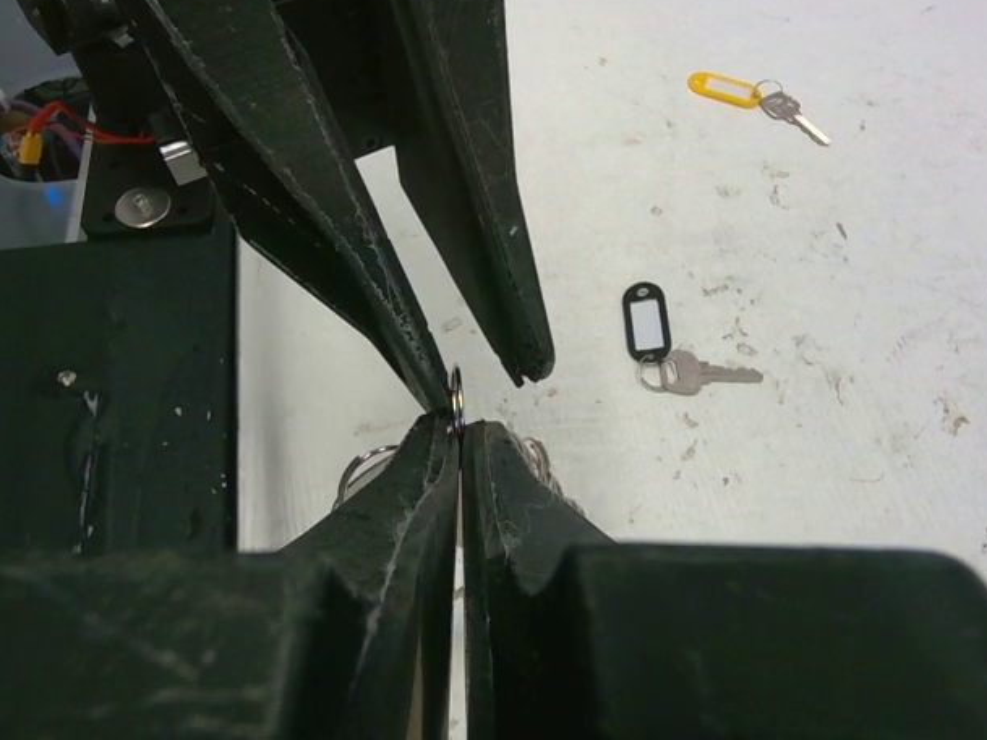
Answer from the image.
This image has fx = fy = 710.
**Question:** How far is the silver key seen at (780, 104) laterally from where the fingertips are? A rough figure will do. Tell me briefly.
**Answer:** Roughly 209 millimetres to the right.

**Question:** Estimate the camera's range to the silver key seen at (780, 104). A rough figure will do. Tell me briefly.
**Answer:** Roughly 467 millimetres from the viewpoint.

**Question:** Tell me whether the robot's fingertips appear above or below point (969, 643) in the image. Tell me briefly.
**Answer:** In the image, the robot's fingertips are above point (969, 643).

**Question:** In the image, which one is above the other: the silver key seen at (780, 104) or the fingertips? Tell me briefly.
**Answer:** The silver key seen at (780, 104) appears above the fingertips in the image.

